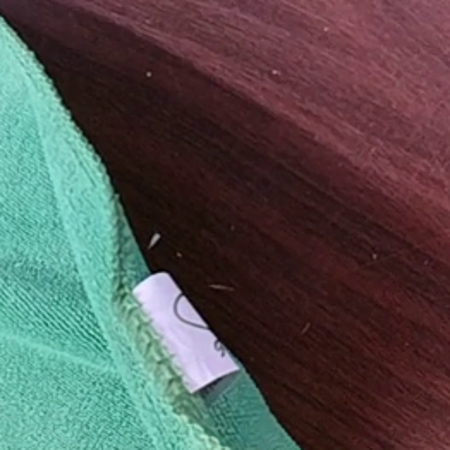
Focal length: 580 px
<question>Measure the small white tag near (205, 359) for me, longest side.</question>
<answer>2.6 cm</answer>
